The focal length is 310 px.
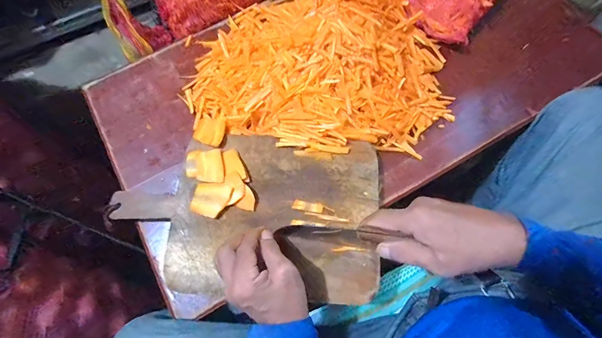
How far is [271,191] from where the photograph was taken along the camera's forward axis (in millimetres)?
456

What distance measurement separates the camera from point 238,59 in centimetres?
52.3

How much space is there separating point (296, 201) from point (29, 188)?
442mm

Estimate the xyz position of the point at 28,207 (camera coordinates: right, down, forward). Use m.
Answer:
(-0.435, 0.062, 0.495)

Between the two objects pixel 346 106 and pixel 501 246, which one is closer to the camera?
pixel 501 246

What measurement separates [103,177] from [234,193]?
33.0cm

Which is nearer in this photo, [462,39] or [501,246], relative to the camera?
[501,246]

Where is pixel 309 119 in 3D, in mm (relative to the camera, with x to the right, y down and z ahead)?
(13, -74, 464)

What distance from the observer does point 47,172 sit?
1.759 ft

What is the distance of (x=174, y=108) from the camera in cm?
52.6

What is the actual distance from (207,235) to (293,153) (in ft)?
0.56

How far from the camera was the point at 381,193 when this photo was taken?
18.82 inches

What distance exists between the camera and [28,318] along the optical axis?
15.27 inches

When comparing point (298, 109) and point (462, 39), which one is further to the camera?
point (462, 39)

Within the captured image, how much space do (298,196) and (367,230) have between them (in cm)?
13.3

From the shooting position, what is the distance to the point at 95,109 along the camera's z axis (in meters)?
0.53

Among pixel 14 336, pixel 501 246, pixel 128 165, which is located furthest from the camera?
pixel 128 165

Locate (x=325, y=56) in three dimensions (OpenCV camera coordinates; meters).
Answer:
(0.036, -0.166, 0.456)

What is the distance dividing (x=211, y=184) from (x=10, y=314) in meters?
0.28

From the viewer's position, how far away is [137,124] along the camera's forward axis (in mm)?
520

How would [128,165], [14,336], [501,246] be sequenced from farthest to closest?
[128,165], [14,336], [501,246]

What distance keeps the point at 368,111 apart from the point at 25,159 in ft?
1.87

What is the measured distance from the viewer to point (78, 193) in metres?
0.56
